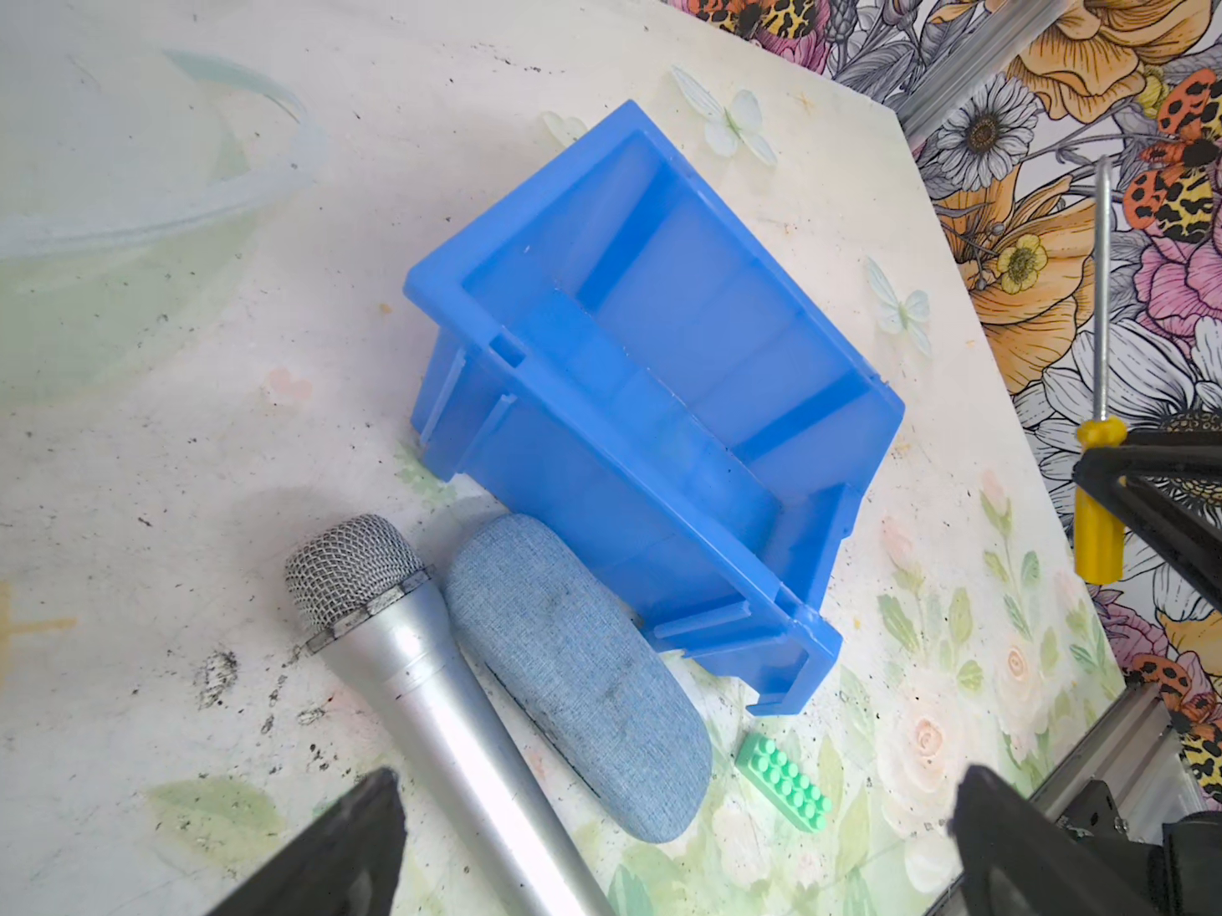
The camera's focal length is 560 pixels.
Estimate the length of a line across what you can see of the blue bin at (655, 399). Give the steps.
Actual span: about 17.0 cm
Edges: (557, 533), (813, 304)
Span in the image = sqrt((813 - 557)^2 + (533 - 304)^2) = 343 px
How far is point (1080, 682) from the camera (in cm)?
54.7
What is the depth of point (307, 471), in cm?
24.3
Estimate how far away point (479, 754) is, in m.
0.217
